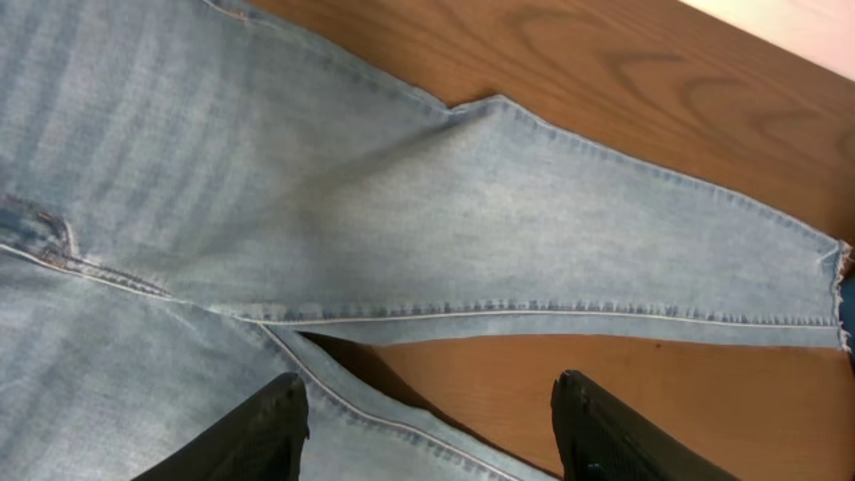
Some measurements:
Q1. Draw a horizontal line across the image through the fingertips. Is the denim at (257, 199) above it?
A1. yes

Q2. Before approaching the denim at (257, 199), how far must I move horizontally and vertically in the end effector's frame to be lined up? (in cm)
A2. 12.8 cm to the left / 4.1 cm down

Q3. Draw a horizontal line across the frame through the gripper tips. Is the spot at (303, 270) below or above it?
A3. above

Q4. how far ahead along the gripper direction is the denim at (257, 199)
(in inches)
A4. 9.0 in

